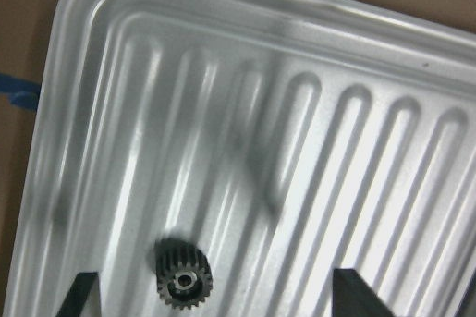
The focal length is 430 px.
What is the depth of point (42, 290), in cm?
17.1
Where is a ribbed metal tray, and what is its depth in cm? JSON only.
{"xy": [274, 124], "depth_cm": 16.1}
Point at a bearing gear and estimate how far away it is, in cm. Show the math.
Position in the image: (183, 272)
Endpoints: (182, 244), (186, 307)
Size in the image = sqrt((186 - 182)**2 + (307 - 244)**2) = 63 px
Physical size ~ 2.3 cm
Distance from the camera = focal length * physical size / size in the image = 430 * 2.3 / 63 = 15.7 cm
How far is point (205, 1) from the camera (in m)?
0.148
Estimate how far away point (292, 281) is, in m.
0.178
